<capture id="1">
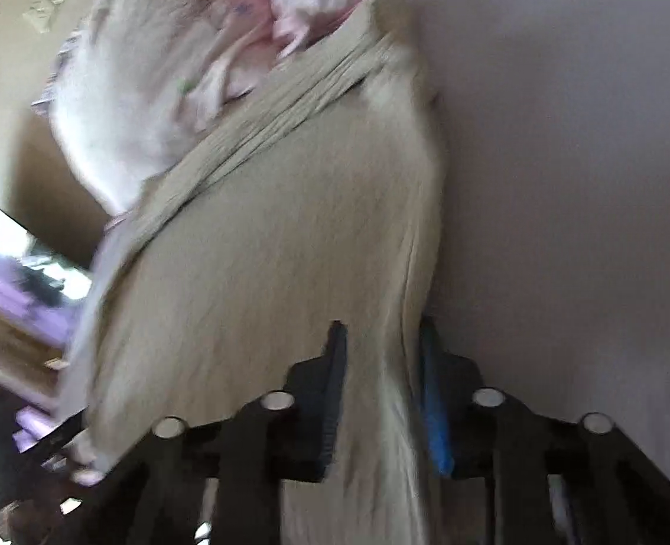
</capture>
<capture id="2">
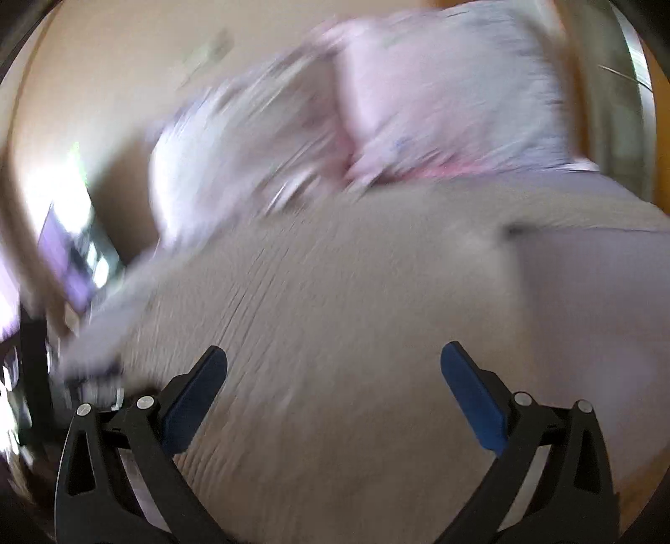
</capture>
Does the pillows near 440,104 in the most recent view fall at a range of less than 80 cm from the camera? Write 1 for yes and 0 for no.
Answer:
1
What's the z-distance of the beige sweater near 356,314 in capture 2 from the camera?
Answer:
Approx. 20.8 cm
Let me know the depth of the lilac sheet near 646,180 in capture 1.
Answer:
Approx. 8.8 cm
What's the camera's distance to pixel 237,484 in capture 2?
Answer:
Approx. 11.2 cm
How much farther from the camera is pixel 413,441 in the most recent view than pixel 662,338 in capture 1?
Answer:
4.4 cm
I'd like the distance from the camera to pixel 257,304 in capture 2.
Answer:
Approx. 26.2 cm
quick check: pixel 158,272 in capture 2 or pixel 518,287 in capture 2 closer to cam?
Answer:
Pixel 518,287 in capture 2
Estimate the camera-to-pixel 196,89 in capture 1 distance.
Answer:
Approx. 42.9 cm
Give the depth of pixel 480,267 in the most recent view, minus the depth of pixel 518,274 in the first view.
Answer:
8.7 cm
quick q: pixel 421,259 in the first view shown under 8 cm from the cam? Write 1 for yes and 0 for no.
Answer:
0
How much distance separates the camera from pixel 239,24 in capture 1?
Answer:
Approx. 37.7 cm
